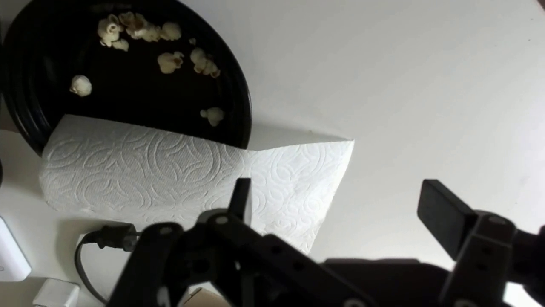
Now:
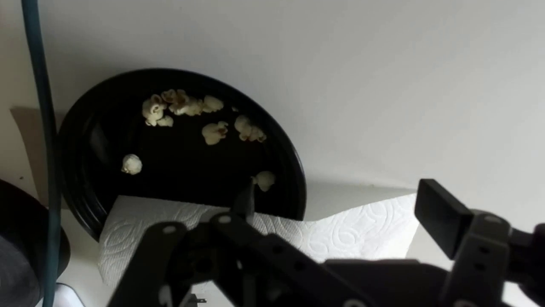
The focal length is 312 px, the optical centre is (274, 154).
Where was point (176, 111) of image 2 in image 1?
[133, 34]
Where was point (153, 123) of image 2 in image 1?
[108, 43]
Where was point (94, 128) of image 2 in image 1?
[45, 37]
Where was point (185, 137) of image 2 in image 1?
[139, 64]
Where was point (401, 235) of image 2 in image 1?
[330, 178]
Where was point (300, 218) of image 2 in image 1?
[244, 147]
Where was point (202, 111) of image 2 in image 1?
[159, 38]
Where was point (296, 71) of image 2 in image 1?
[253, 12]
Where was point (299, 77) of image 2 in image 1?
[254, 18]
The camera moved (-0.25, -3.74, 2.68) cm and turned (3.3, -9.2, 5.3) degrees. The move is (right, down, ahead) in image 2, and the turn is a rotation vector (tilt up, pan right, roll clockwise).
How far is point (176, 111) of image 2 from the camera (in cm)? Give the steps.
Match in image 1: (133, 34)
Lens distortion: small
Corrected for the turn = (133, 34) rotated by (-3.3, 9.2, -5.3) degrees = (183, 71)
Parallax in y = 71 - 111 = -40 px
Pixels from centre = 71 - 154 = -83 px
Depth = (focal length · move down - pixels from centre · move ahead) / parallax = (312 · (-3.74) - (-83) · 2.68) / (-40) = (-1166.88 - (-222.44)) / (-40) = -944.44 / (-40) = 23.6 cm
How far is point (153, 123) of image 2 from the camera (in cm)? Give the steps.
Match in image 1: (108, 43)
Lens distortion: small
Corrected for the turn = (108, 43) rotated by (-3.3, 9.2, -5.3) degrees = (162, 82)
Parallax in y = 82 - 123 = -41 px
Pixels from centre = 82 - 154 = -72 px
Depth = (focal length · move down - pixels from centre · move ahead) / parallax = (312 · (-3.74) - (-72) · 2.68) / (-41) = (-1166.88 - (-192.96)) / (-41) = -973.92 / (-41) = 23.8 cm
